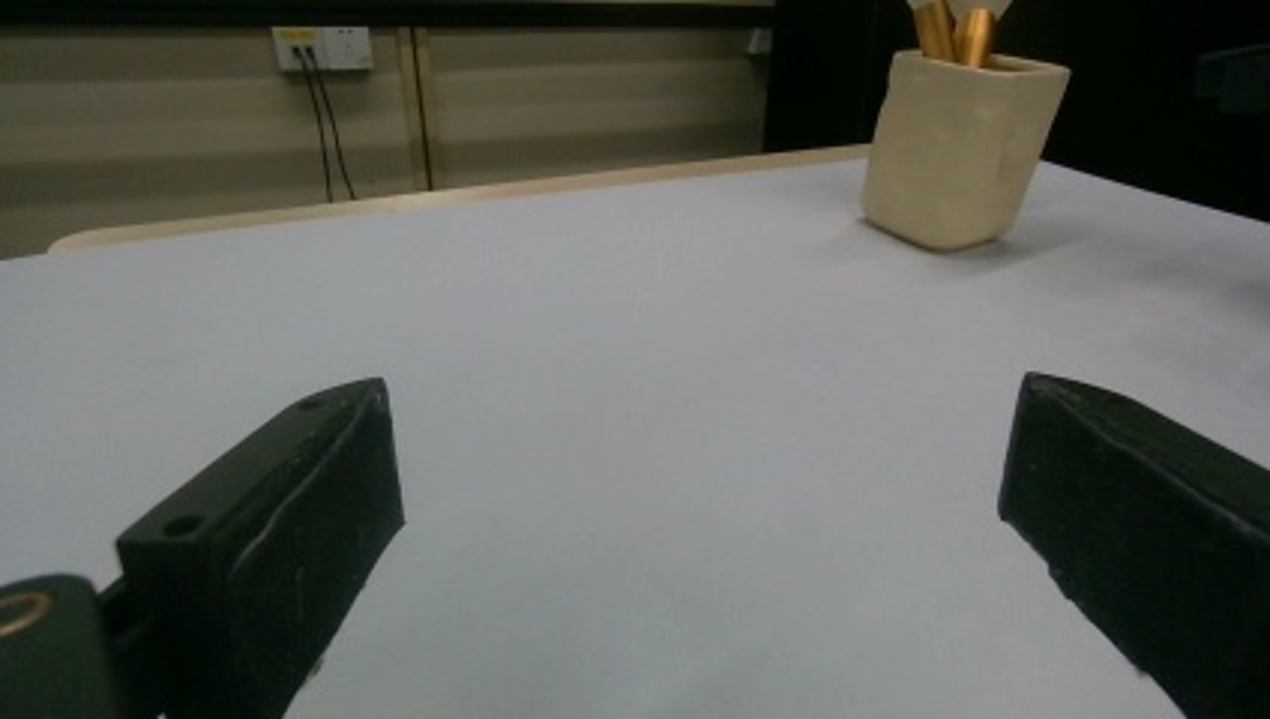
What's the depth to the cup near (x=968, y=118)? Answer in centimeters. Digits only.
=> 36.4
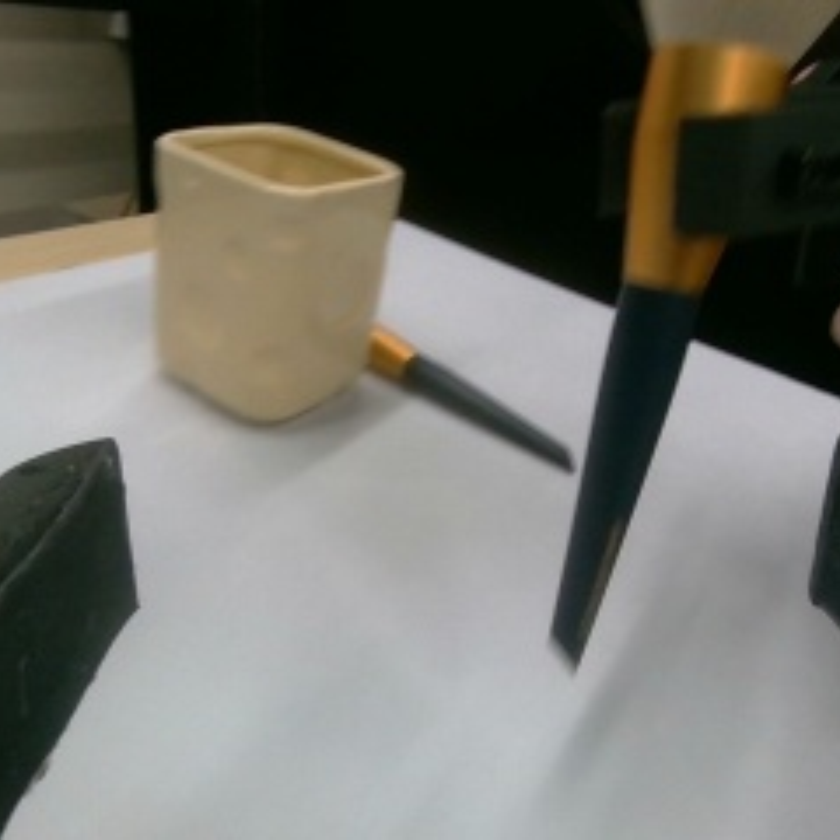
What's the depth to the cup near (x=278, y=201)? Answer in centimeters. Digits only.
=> 27.5
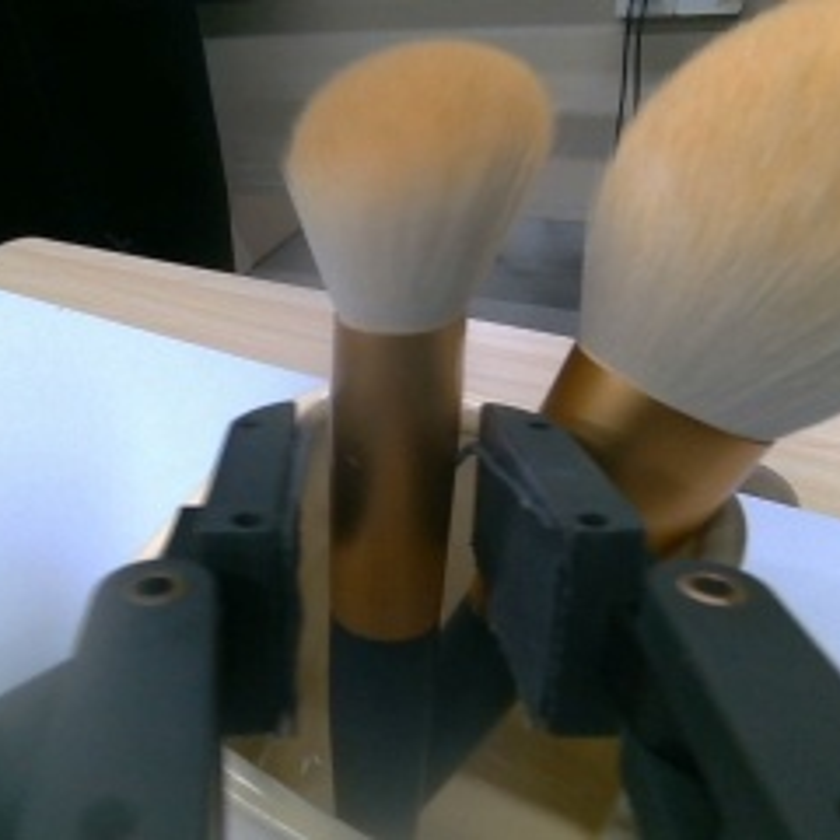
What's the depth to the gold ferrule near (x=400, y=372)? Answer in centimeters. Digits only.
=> 9.3
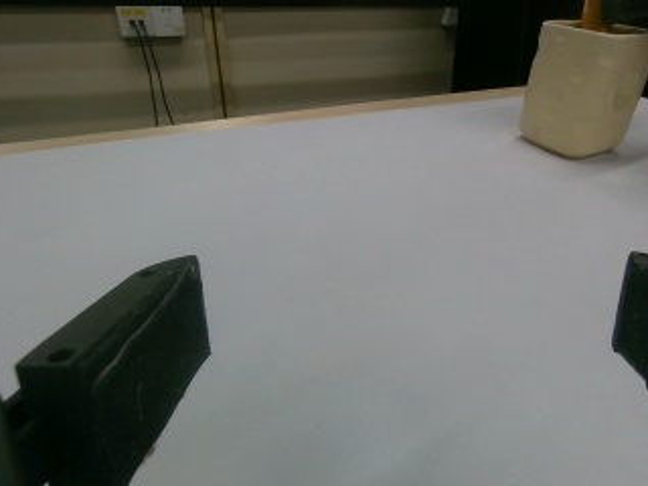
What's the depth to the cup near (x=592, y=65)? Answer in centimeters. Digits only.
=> 36.0
